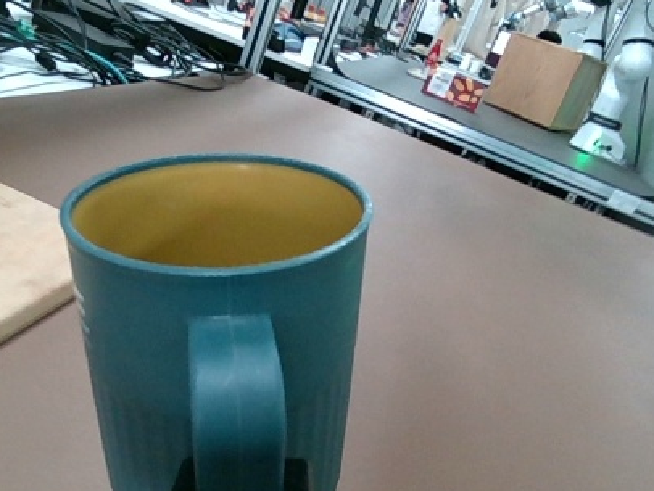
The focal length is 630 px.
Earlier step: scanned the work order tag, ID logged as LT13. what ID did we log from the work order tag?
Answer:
The logged work order tag ID was LT13.
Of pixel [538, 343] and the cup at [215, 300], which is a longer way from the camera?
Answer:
pixel [538, 343]
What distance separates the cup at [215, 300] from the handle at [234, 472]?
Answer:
3.4 cm
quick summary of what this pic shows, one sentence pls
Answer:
A teal mug with a yellow-brown inside is seen up close at a brown table, with cables, a brown box and a white robot arm in the background.
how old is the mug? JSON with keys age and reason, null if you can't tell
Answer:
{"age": null, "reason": "the mug's age can't be told from a photo"}
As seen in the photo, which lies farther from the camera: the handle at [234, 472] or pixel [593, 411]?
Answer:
pixel [593, 411]
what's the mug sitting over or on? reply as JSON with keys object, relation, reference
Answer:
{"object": "mug", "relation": "above or on", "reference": "brown tabletop"}
